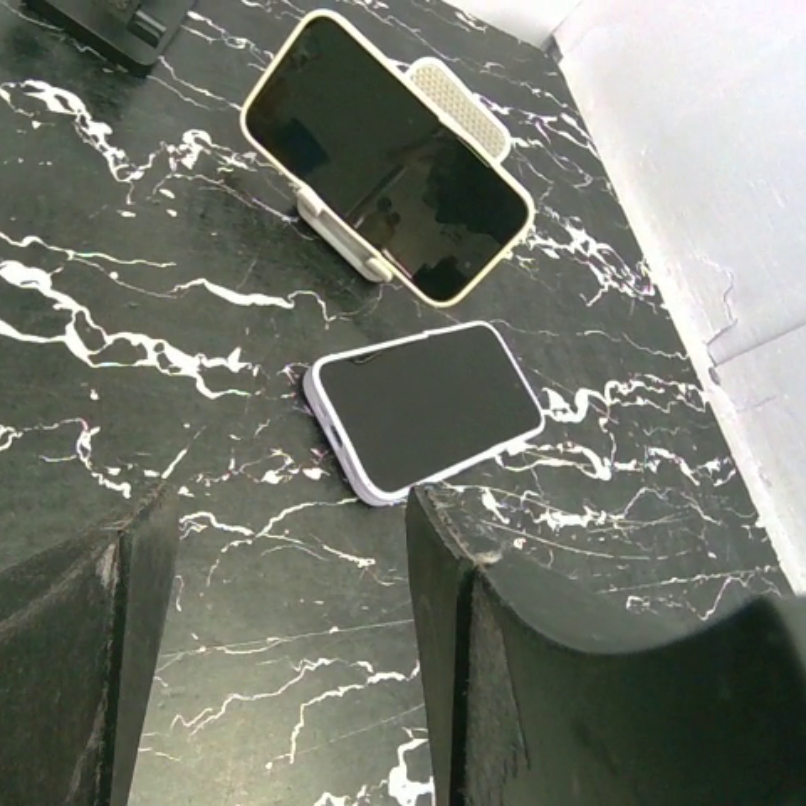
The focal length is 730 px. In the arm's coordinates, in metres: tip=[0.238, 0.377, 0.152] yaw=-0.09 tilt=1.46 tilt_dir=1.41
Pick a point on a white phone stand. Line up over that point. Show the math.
White phone stand: at (432, 76)
Where the gripper would land: (89, 649)
Error right in the picture ≈ 0.094 m
Error up in the picture ≈ 0.268 m
Picture right, in the arm's axes = (cos(yaw), sin(yaw)) = (cos(-0.09), sin(-0.09)) = (0.996, -0.090)
Picture up, in the arm's axes = (-sin(yaw), cos(yaw)) = (0.090, 0.996)
Move = error right * picture right + error up * picture up = 0.094 * (0.996, -0.090) + 0.268 * (0.090, 0.996) = (0.118, 0.258) m
New position = tip + move = (0.238, 0.377) + (0.118, 0.258) = (0.356, 0.635) m
Distance to move = sqrt(0.118^2 + 0.258^2) = 0.284 m
Lined up already (within 0.02 m)? 0.284 >= 0.02, so no
